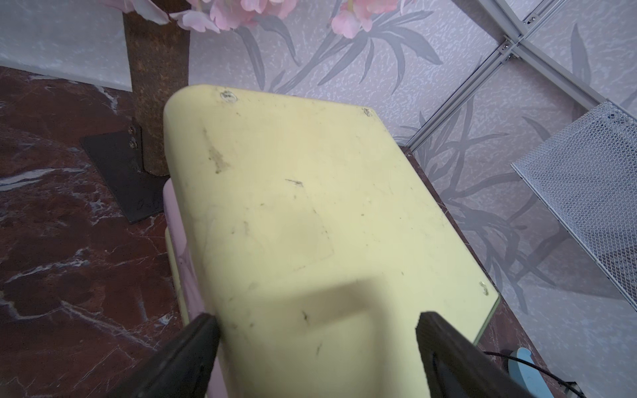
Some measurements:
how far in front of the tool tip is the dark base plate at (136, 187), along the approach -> 0.214 m
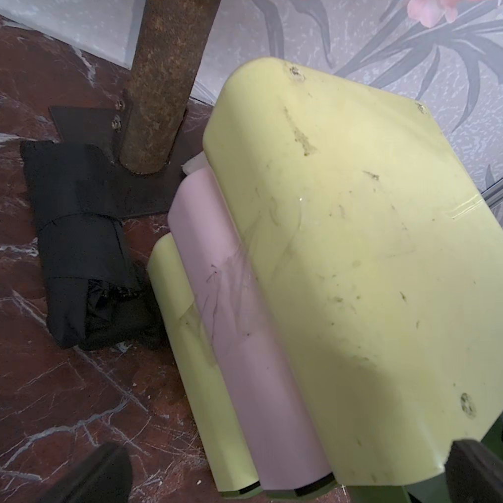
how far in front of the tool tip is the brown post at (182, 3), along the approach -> 0.237 m
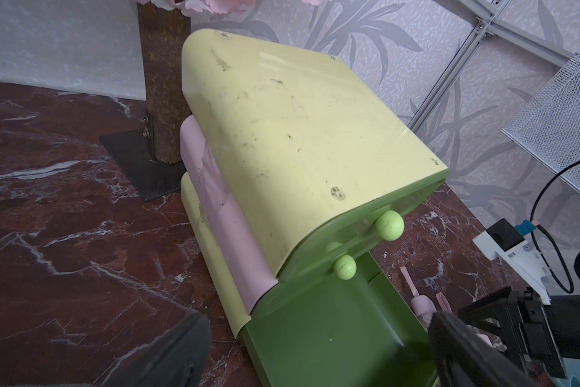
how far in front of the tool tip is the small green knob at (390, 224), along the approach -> 0.092 m
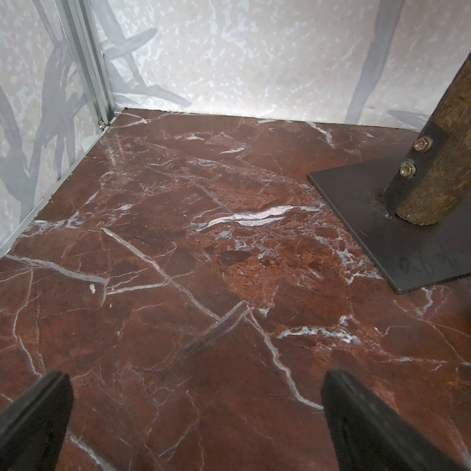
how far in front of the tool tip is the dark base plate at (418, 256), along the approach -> 0.125 m
